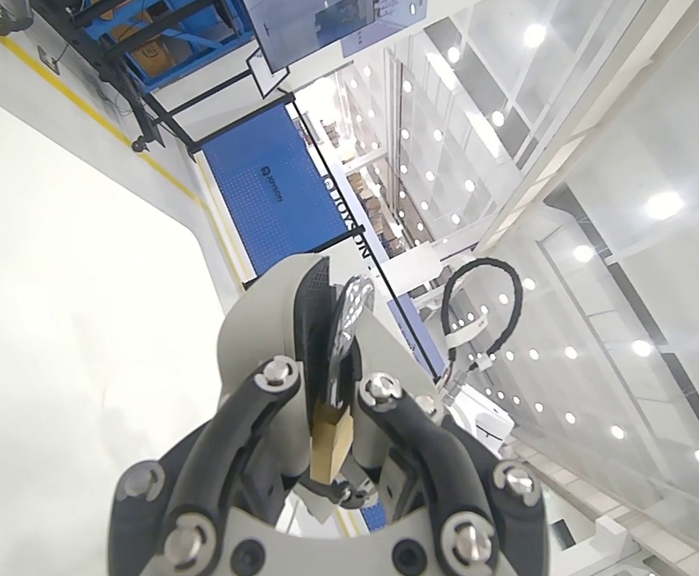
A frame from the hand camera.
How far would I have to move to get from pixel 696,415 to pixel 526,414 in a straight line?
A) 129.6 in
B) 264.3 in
A

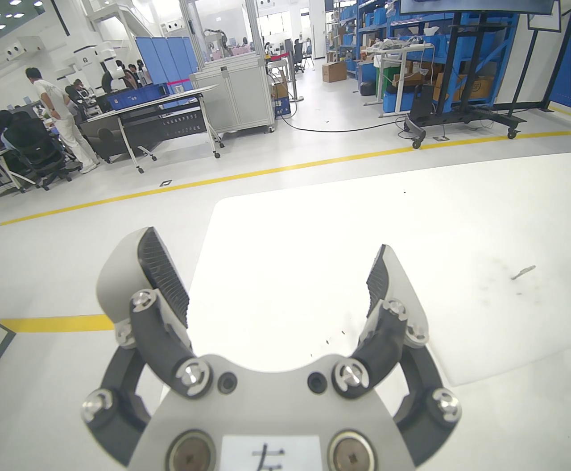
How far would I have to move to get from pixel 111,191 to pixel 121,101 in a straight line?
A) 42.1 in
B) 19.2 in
A

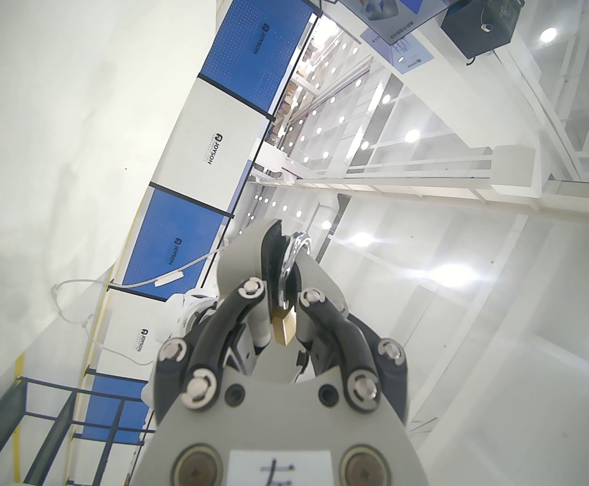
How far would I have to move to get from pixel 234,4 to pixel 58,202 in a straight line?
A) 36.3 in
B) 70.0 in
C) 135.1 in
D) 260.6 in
C

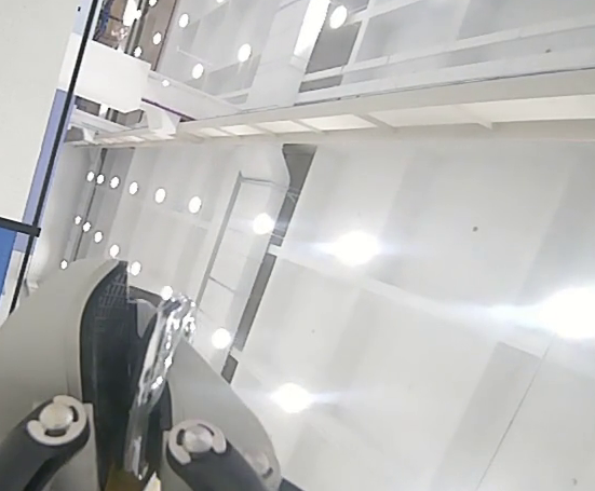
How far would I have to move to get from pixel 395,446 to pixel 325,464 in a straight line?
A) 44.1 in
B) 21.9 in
A

